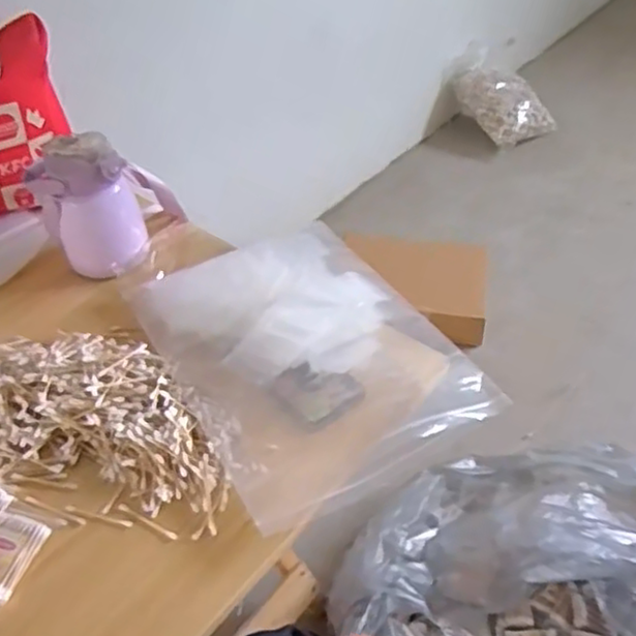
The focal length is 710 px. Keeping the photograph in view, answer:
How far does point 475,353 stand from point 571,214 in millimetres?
671

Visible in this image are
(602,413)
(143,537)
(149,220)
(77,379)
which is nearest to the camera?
(143,537)

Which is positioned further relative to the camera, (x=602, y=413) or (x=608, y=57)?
(x=608, y=57)

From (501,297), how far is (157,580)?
44.85 inches

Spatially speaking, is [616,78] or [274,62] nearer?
[274,62]

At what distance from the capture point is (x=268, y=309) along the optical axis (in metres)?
0.807

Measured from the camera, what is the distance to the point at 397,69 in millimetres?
1938

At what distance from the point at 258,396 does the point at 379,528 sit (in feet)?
1.489

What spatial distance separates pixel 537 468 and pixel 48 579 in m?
0.863

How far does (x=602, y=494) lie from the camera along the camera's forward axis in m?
1.107

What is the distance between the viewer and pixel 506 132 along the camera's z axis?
6.701 feet

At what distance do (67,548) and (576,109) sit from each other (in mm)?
1996

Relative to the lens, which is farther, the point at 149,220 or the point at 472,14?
the point at 472,14

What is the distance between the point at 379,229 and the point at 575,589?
0.899 m

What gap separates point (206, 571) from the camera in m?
0.629

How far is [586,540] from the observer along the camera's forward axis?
0.990m

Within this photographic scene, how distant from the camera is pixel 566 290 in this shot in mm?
1649

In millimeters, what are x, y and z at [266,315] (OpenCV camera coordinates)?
(-58, -2, 798)

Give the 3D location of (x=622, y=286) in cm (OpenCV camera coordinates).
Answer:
(74.1, -7.6, 170.0)

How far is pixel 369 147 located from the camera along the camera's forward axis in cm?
200.3

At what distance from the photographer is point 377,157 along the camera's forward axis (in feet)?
6.654

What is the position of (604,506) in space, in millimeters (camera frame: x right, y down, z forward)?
(449, 295, 1095)

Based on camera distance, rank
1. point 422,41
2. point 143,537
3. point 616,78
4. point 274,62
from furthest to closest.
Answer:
1. point 616,78
2. point 422,41
3. point 274,62
4. point 143,537
